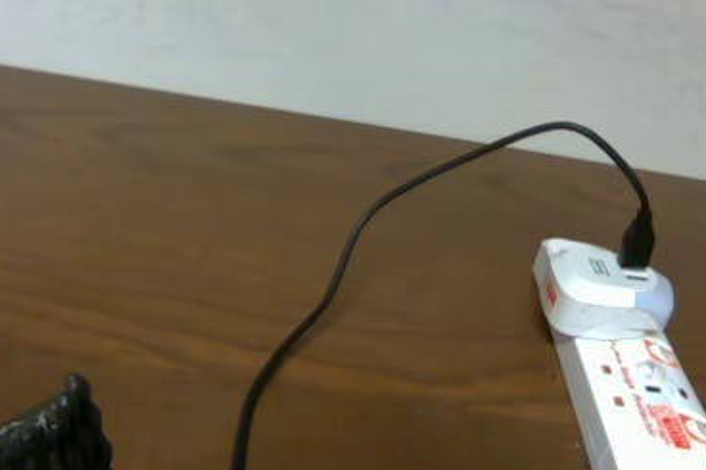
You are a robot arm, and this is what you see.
**Question:** To move the strip toward the frame edge it is already nearest, should the wrist yaw right or left?
**Answer:** left

**Question:** If something struck the strip on its left as seen in the photo, would the strip move toward the edge or the middle of the frame?
**Answer:** the edge

**Question:** Does the adapter lie within pixel columns width / 2 to width?
**Answer:** yes

